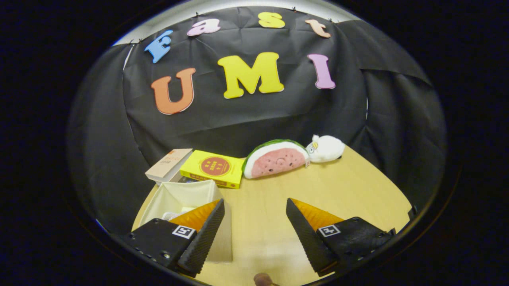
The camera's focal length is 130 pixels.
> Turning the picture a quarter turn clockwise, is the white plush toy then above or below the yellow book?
below
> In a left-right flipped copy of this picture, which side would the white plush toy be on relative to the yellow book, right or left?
left
